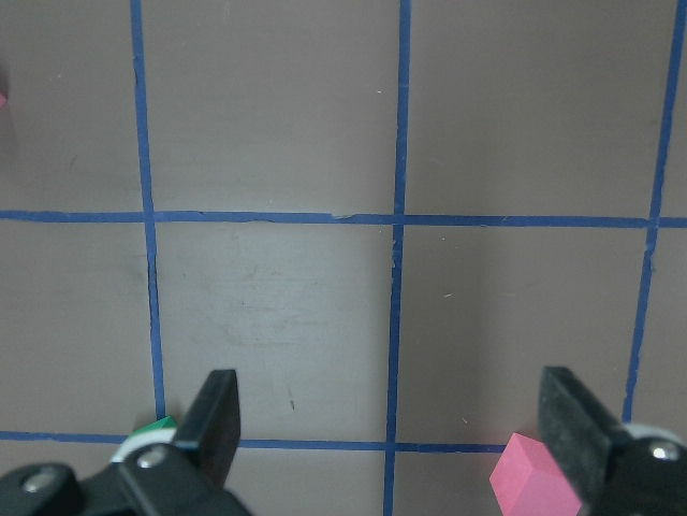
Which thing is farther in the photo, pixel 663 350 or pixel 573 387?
pixel 663 350

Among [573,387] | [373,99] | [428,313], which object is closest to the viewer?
[573,387]

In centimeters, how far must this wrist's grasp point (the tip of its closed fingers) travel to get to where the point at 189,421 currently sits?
6.6

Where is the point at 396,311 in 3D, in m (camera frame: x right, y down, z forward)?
(0.043, 0.054, 0.491)

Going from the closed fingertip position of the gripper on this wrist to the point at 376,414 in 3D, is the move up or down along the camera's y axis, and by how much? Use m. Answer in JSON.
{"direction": "down", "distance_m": 0.123}

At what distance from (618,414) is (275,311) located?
0.362 metres

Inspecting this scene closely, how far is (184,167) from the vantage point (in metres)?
0.468

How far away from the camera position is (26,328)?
1.647ft

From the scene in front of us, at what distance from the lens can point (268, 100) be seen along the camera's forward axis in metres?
0.454

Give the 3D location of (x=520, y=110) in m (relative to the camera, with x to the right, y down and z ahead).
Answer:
(0.151, -0.131, 0.451)

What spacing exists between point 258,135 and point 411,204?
155 mm

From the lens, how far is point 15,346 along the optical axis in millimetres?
506

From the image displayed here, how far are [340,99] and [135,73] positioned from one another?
18.6cm

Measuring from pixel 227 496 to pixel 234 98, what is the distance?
424 mm

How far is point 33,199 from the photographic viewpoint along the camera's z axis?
476 millimetres

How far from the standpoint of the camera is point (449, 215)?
1.545 ft

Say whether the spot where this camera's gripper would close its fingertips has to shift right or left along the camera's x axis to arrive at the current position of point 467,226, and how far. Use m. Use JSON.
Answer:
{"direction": "right", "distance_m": 0.097}

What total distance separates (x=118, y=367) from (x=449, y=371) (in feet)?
1.095

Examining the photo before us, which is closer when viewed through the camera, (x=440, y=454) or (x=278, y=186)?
(x=278, y=186)

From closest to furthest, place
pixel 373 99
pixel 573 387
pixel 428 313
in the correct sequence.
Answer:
pixel 573 387
pixel 373 99
pixel 428 313

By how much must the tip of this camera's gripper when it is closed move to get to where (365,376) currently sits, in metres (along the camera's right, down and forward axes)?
(0.002, 0.082, 0.346)

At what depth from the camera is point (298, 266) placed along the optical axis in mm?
484

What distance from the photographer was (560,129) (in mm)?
453

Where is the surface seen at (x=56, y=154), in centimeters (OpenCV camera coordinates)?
(-27.6, -9.5, 46.7)

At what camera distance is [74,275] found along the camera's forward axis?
491mm

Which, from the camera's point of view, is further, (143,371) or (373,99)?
(143,371)

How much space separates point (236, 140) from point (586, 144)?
31.9cm
